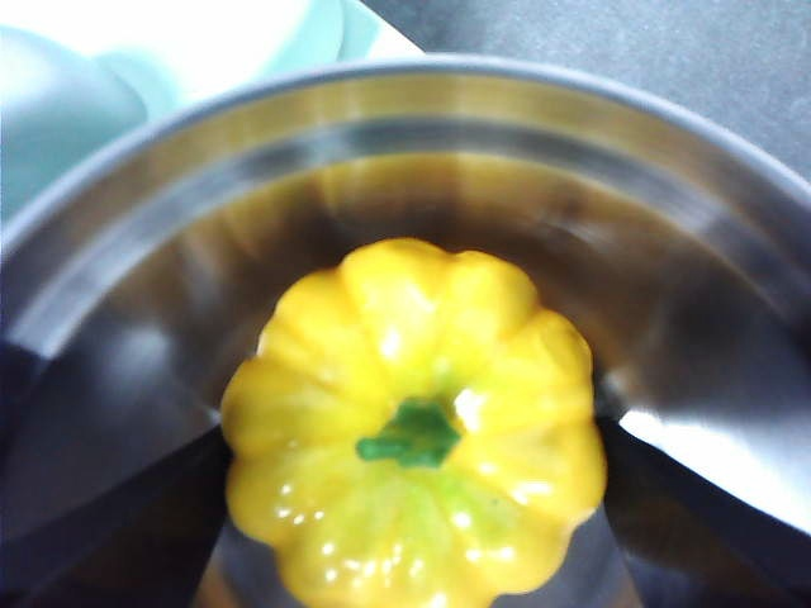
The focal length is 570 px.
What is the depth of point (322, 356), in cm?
9.9
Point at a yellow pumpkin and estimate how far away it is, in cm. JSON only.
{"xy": [413, 418], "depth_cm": 9.7}
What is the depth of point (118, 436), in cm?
10.9
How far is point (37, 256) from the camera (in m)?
0.08
